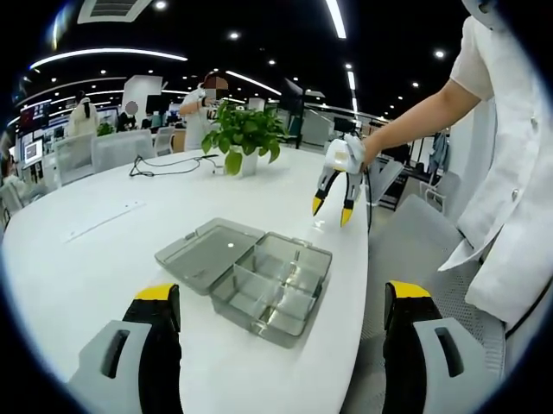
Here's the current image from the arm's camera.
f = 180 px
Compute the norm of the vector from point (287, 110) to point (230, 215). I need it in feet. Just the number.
6.2
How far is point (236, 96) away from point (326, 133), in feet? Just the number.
10.1
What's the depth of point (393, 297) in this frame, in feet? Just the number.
0.3
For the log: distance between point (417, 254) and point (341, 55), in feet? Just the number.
14.2
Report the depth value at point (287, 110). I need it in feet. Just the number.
6.3
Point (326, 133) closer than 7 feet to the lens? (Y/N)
N
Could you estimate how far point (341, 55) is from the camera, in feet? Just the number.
9.1
